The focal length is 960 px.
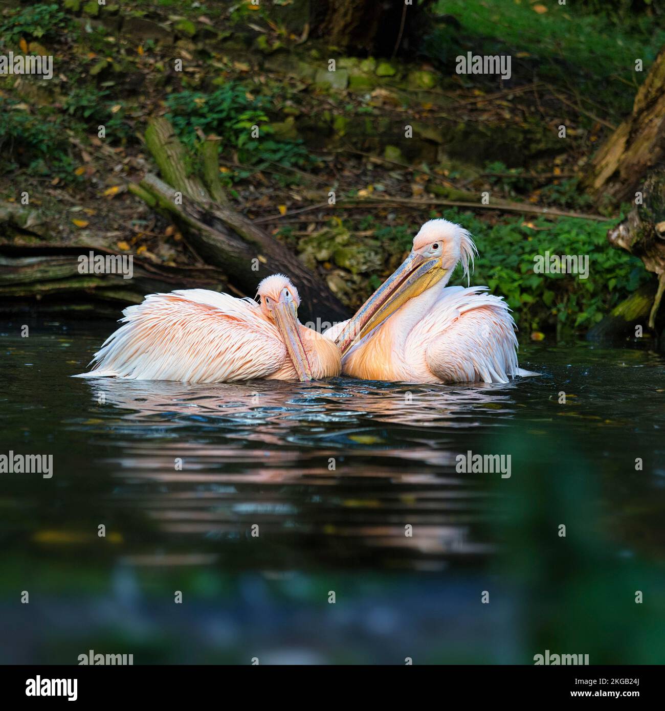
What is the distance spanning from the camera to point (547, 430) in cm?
500

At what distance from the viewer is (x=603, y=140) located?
13891 millimetres

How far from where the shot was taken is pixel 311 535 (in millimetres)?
3236

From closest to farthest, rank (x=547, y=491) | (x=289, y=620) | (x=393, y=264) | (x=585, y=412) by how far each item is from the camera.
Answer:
(x=289, y=620) → (x=547, y=491) → (x=585, y=412) → (x=393, y=264)

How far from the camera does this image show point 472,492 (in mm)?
3812

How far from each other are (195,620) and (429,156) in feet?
37.6

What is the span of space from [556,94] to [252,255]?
24.3ft

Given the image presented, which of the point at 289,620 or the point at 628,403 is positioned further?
the point at 628,403

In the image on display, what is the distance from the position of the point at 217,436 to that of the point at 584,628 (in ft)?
7.70

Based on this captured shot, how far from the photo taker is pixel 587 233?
10.9 meters

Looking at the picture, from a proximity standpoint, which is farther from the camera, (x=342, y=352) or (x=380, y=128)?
(x=380, y=128)

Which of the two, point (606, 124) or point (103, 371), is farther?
point (606, 124)

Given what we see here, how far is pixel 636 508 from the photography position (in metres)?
3.57

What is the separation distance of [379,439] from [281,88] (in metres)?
10.3

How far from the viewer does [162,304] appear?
6.70m

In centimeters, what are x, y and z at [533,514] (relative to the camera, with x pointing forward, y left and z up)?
(356, -75, -59)

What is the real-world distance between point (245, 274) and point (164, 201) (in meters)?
1.17

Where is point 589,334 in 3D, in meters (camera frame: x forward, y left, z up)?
(10.11, -2.71, 0.22)

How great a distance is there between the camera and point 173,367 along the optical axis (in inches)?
257

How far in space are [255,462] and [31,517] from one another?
1059 millimetres

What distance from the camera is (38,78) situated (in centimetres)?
1367

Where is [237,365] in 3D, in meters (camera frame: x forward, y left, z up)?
(6.47, 0.64, -0.07)

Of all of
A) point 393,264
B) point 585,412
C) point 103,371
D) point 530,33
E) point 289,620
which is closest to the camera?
point 289,620
